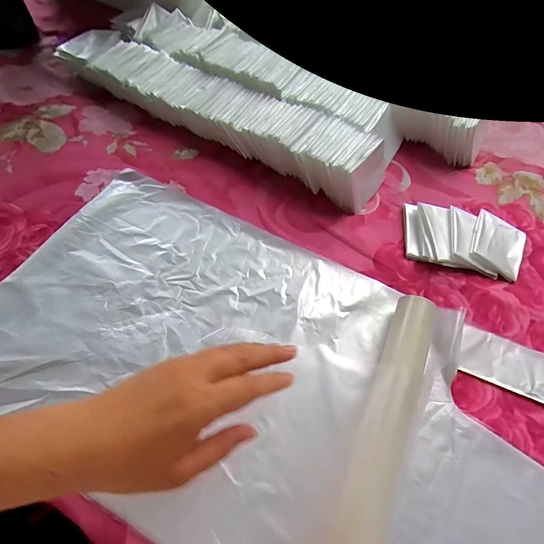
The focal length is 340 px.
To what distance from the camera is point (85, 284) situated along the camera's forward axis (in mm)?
376

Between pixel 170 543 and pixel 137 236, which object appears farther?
pixel 137 236

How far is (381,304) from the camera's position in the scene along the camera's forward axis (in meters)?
0.382

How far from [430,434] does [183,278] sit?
29.3 cm

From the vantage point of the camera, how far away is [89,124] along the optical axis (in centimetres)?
49.4

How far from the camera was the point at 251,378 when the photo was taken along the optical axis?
0.223 metres

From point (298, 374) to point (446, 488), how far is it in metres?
0.157

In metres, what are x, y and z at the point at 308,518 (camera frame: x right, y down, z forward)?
(0.029, 0.195, 0.273)

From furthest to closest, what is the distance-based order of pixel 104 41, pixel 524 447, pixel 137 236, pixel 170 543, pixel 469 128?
pixel 104 41 > pixel 469 128 > pixel 137 236 > pixel 524 447 > pixel 170 543

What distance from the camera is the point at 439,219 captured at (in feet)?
1.402

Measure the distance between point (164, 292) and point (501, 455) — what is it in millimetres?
362

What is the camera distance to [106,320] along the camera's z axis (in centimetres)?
35.3

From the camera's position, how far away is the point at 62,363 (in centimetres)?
33.0

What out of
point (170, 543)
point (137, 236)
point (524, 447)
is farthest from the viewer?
point (137, 236)

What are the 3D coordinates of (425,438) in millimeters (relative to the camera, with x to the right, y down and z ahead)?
(141, 152, 316)

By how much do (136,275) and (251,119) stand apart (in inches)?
10.08

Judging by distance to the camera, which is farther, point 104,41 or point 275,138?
point 104,41

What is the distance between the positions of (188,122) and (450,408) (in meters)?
0.476

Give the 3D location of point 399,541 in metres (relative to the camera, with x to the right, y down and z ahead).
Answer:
(0.101, 0.214, 0.274)

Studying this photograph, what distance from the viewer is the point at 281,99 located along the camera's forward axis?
488 millimetres

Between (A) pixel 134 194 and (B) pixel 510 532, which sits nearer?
(B) pixel 510 532

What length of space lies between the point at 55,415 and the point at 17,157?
401 millimetres

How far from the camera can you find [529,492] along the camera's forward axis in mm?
297
